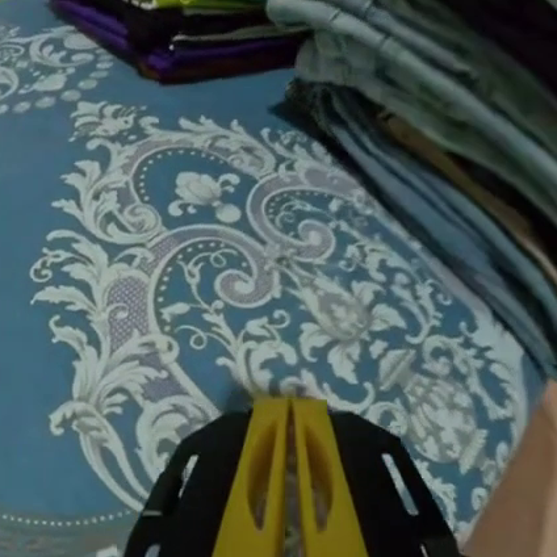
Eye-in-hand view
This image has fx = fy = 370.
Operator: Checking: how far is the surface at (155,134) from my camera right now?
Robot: 55.8cm
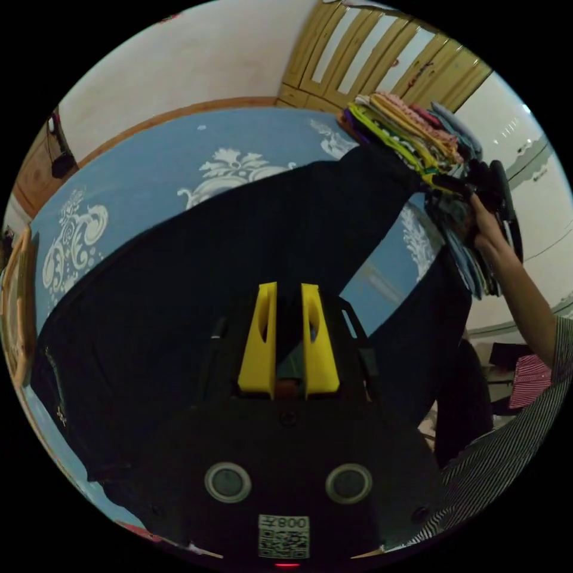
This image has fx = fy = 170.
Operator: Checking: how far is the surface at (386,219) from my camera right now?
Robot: 38.4cm
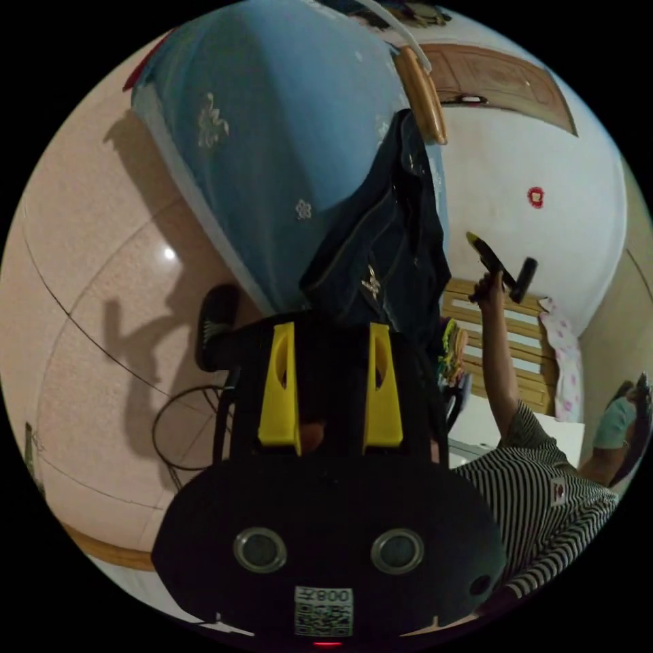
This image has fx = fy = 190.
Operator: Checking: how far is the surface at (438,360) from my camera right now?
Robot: 126.5cm
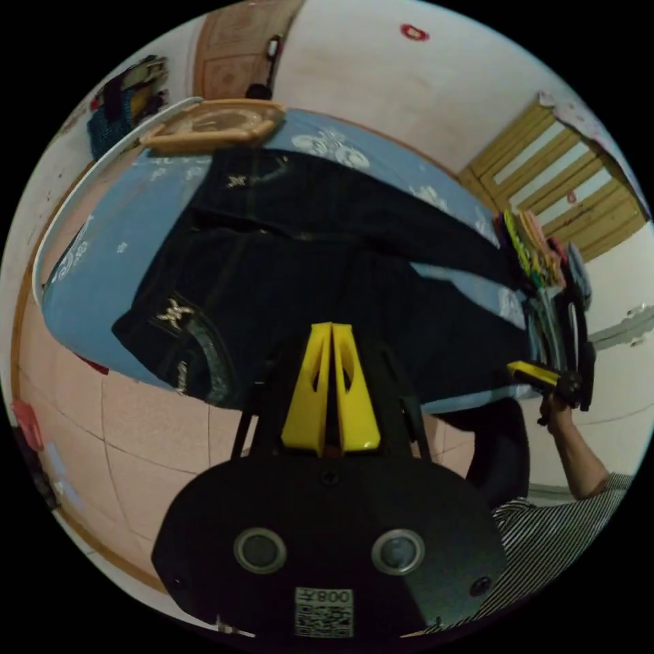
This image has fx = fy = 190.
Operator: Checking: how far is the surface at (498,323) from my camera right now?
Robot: 54.2cm
